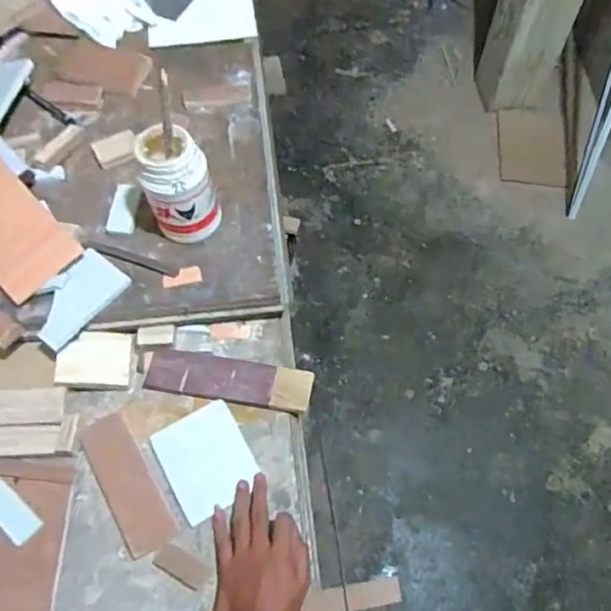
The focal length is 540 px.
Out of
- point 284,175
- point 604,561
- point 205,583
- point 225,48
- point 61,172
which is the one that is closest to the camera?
point 205,583

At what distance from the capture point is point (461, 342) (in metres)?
1.56

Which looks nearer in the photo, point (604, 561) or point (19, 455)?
point (19, 455)

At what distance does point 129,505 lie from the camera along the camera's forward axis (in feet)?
2.03

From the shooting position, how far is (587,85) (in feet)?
6.47

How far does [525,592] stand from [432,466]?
371 mm

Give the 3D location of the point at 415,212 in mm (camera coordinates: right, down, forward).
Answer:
(366, -304, 1778)

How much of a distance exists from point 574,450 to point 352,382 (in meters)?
0.64

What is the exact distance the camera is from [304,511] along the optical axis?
623mm

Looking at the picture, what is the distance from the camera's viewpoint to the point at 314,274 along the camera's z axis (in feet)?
5.45

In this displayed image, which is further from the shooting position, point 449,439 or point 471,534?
point 449,439

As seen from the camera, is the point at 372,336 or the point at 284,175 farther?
the point at 284,175

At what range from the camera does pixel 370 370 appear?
1545mm

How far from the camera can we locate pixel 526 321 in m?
1.59

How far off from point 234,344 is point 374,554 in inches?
33.84

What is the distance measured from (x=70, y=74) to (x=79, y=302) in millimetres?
398

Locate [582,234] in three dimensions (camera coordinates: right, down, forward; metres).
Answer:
(0.903, -0.232, 1.709)

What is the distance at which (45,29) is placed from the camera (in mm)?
880

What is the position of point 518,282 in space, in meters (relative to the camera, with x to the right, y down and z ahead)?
(0.667, -0.070, 1.646)

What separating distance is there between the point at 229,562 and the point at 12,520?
0.24 m

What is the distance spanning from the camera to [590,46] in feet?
6.30

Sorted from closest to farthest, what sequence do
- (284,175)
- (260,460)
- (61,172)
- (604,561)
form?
(260,460), (61,172), (604,561), (284,175)

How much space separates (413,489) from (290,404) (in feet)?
2.81
